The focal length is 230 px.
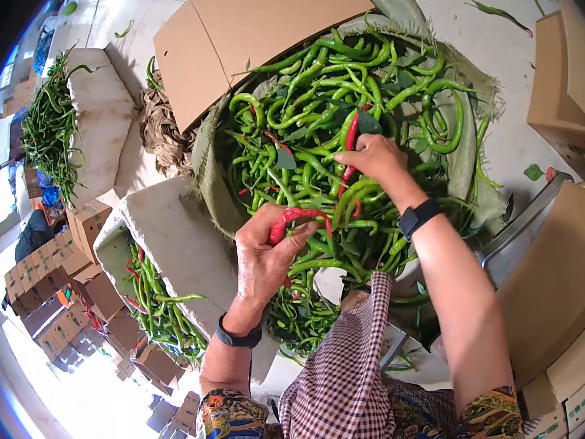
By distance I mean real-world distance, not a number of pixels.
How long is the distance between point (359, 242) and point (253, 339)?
0.263 metres

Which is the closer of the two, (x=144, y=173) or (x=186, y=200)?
(x=186, y=200)

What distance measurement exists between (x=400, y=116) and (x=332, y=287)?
0.454 meters

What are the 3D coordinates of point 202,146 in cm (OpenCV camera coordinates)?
(-19.0, -15.2, 42.6)

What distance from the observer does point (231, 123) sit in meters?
0.453

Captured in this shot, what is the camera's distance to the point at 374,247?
1.398 feet

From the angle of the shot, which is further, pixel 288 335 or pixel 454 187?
pixel 288 335

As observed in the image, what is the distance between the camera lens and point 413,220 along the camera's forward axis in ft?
0.789

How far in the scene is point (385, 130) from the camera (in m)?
0.362

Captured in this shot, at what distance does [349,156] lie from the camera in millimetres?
340

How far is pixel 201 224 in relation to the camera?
0.524 meters

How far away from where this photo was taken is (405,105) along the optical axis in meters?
0.354

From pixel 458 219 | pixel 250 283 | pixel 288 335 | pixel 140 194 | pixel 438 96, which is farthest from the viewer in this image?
pixel 288 335

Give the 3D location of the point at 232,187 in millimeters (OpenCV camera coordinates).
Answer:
(-138, -72, 496)

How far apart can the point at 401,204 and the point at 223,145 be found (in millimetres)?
415

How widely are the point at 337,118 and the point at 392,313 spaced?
20.08 inches

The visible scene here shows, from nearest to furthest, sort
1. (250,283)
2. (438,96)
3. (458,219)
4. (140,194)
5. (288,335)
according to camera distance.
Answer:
1. (250,283)
2. (438,96)
3. (458,219)
4. (140,194)
5. (288,335)

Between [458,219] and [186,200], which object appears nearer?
[458,219]

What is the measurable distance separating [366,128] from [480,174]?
27.5cm

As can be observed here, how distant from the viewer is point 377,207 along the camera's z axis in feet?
1.242

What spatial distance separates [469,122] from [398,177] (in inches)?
9.35

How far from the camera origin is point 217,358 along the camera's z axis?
26.8 centimetres

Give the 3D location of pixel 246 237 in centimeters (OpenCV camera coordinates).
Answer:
(-5.1, 1.9, 24.4)
